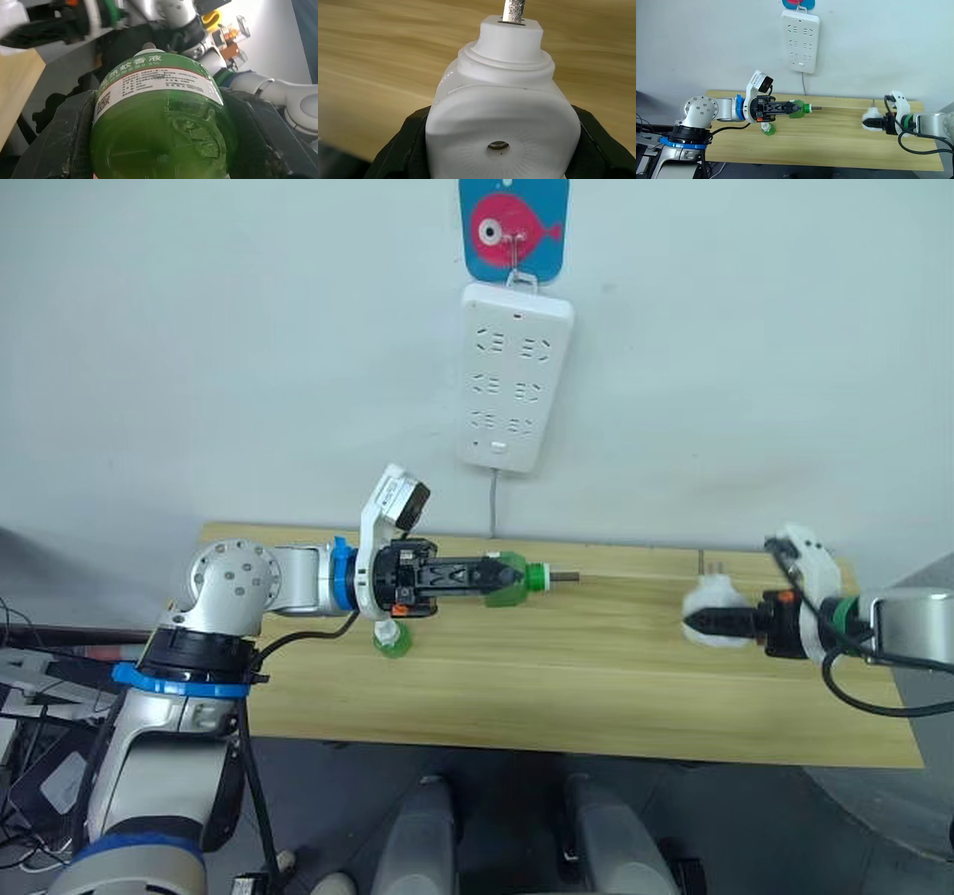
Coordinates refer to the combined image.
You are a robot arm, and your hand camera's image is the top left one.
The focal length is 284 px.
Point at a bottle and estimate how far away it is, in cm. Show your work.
Location: (155, 128)
Endpoints: (93, 117), (236, 138)
Span in the image = √((236 − 93)² + (138 − 117)²) = 145 px
Real span ≈ 3.9 cm
Distance = focal length × real span / span in the image = 284 × 3.9 / 145 = 7.6 cm
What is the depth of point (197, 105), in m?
0.070
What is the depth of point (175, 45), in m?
0.391
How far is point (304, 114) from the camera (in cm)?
30.3
